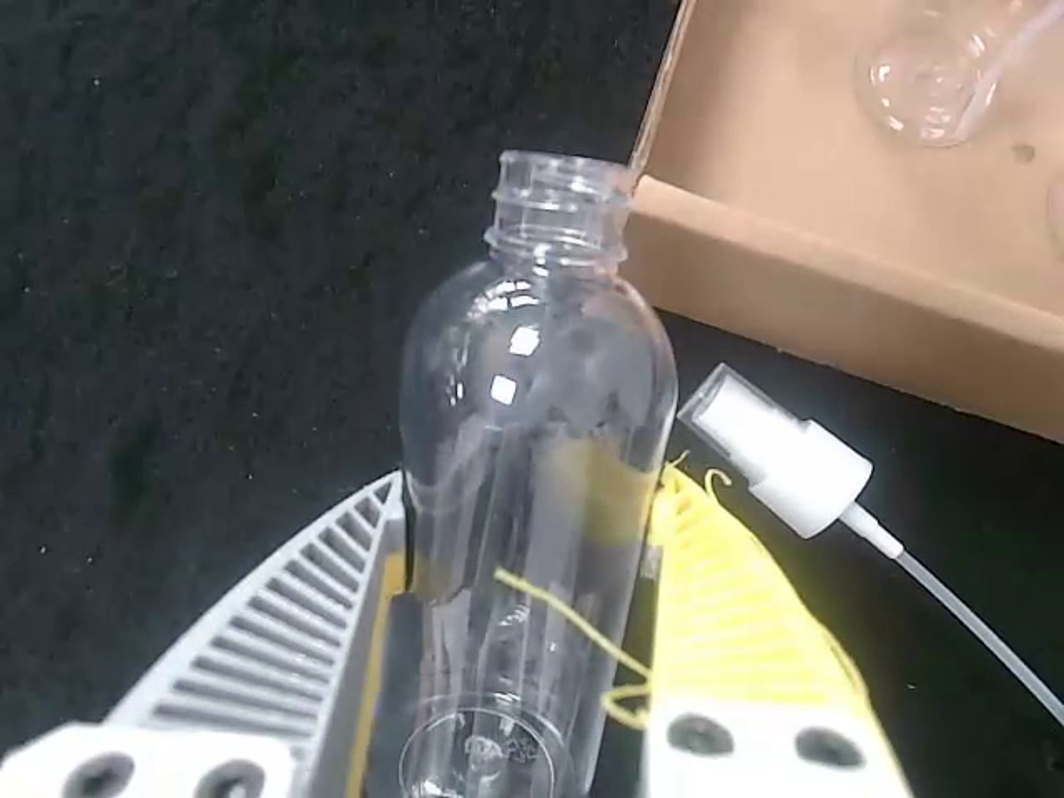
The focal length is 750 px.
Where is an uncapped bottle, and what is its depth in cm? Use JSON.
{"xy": [541, 331], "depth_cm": 10.4}
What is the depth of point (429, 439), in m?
0.112
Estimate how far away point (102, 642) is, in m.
0.175
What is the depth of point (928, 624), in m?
0.182
